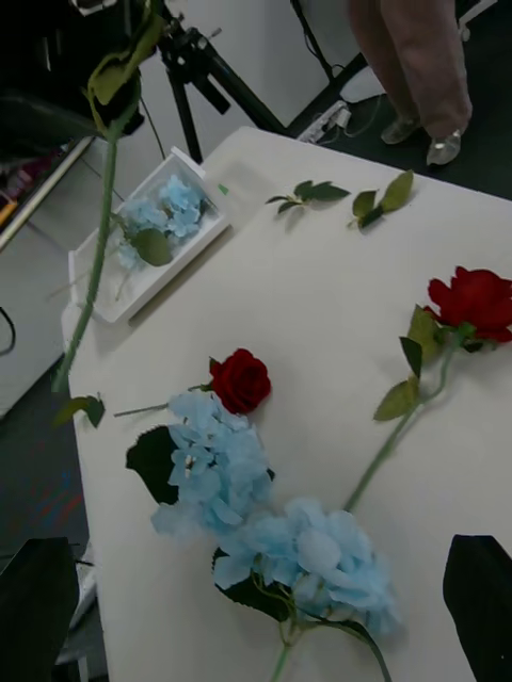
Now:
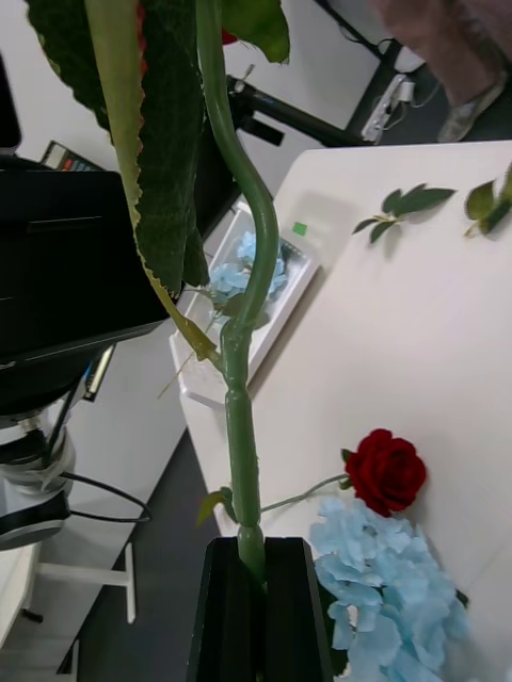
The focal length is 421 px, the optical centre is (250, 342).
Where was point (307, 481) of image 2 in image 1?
[172, 394]
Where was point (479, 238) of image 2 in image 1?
[356, 230]
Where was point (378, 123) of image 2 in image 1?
[313, 135]
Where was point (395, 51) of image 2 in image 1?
[344, 79]
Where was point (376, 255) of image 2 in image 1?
[279, 226]
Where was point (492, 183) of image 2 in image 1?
[375, 193]
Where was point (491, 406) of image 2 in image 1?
[328, 347]
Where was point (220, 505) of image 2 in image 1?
[81, 412]
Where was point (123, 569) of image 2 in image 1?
out of view
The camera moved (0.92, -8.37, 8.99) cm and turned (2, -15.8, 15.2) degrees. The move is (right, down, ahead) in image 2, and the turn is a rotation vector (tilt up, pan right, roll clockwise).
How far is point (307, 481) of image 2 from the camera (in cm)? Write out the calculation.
Same point in image 1: (172, 394)
Lens distortion: small
With the camera's turn undone = (172, 394) rotated by (-2, 15.8, -15.2) degrees = (306, 412)
Disparity in y = 412 - 481 = -69 px
Pixels from centre = 412 - 342 = 70 px
Depth = (focal length * move down - pixels from centre * move ahead) / disparity = (421 * (-8.37) - 70 * 8.99) / (-69) = (-3523.77 - 629.3) / (-69) = -4153.07 / (-69) = 60.2 cm
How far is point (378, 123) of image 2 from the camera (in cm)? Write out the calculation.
Same point in image 1: (313, 135)
Lens distortion: small
With the camera's turn undone = (313, 135) rotated by (-2, 15.8, -15.2) degrees = (377, 115)
Disparity in y = 115 - 123 = -8 px, too small to triangulate
Estimated depth ≈ 217.9 cm
